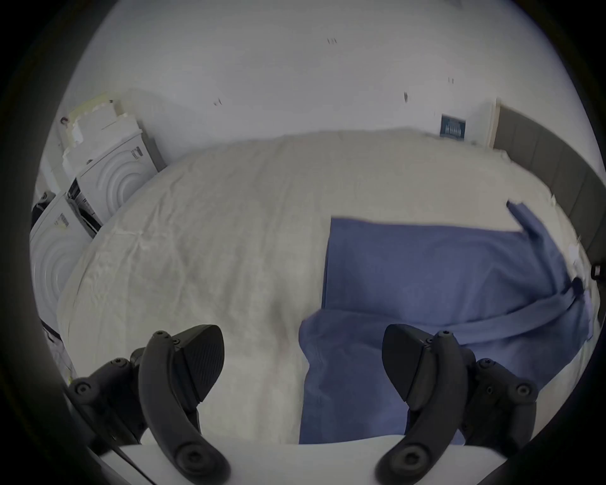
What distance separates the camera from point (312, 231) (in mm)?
273

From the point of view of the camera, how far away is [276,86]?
2.122ft

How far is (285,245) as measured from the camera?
0.261 metres

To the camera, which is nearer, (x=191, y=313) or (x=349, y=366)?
(x=349, y=366)

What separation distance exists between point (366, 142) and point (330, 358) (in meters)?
0.625

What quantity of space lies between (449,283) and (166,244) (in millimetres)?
501

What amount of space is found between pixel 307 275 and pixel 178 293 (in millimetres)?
201

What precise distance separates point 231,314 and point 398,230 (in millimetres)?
262

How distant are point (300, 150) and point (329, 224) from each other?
379 mm

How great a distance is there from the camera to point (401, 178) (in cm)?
34.8

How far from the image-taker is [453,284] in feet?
0.584

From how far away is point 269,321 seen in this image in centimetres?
19.0

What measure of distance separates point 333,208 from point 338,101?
73.7cm

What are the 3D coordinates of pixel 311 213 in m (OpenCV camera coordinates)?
(0.014, -0.051, 0.301)

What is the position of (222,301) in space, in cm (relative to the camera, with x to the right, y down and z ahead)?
(-10.7, 7.7, 21.2)

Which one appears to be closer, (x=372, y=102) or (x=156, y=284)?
(x=156, y=284)

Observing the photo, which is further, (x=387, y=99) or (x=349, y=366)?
(x=387, y=99)

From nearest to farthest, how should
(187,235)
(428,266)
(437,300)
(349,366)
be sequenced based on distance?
(349,366) → (437,300) → (428,266) → (187,235)

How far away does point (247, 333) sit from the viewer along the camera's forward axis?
0.597ft

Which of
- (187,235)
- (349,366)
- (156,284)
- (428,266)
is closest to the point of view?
(349,366)

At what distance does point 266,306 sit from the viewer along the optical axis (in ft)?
0.665

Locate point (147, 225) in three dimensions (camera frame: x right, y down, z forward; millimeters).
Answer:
(-441, -49, 379)

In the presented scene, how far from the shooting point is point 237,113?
76.2cm
